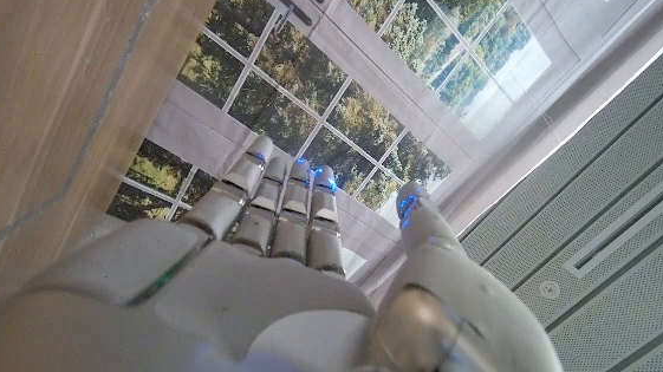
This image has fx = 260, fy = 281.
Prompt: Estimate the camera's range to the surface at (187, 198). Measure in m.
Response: I'd say 0.700 meters.

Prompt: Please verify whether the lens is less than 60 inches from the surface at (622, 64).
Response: Yep.

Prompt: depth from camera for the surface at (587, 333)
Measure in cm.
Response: Roughly 100.3 centimeters.

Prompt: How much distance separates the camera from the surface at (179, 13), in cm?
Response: It's 40.6 centimeters away.

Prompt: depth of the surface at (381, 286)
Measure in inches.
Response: Somewhere near 35.9 inches.

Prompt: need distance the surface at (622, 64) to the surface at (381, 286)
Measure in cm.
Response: They're about 86.3 centimeters apart.

